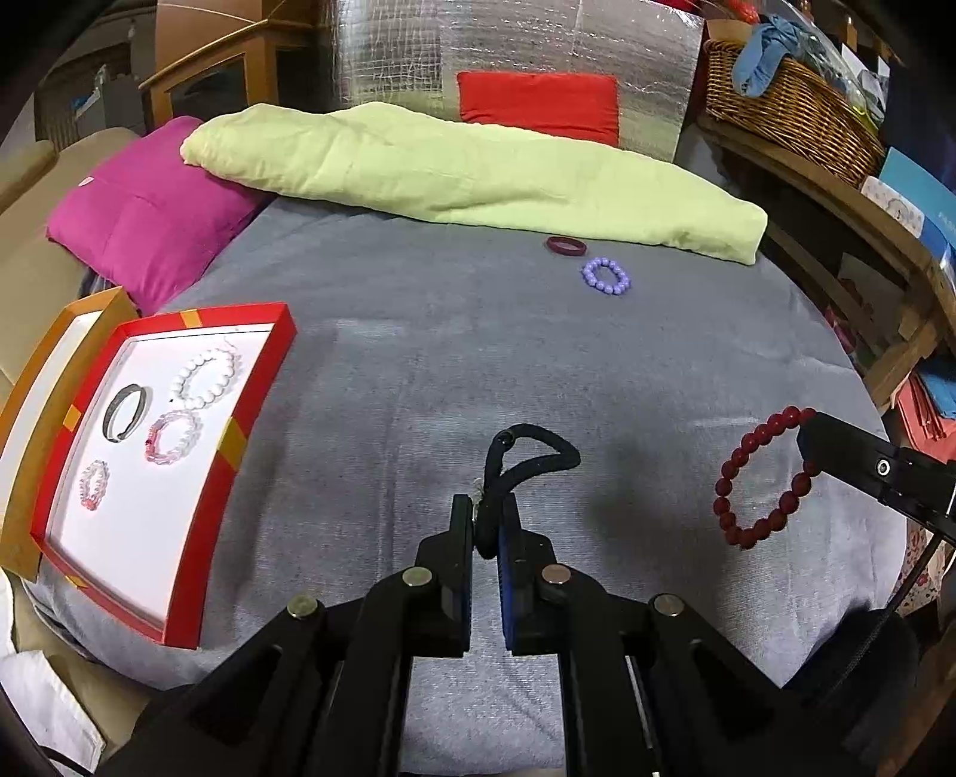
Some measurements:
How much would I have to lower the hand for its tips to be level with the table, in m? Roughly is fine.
0.07 metres.
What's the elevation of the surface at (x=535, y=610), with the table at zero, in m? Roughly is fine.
0.11 metres.
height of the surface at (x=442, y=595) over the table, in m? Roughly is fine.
0.11 metres.
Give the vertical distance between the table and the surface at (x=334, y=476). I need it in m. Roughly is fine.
0.00 metres.
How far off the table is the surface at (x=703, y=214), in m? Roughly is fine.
0.06 metres.
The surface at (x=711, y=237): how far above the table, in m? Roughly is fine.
0.04 metres.
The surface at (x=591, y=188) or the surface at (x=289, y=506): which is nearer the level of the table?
The surface at (x=289, y=506).
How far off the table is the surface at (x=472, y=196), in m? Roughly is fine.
0.04 metres.
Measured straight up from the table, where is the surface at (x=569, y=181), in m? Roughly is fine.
0.06 metres.
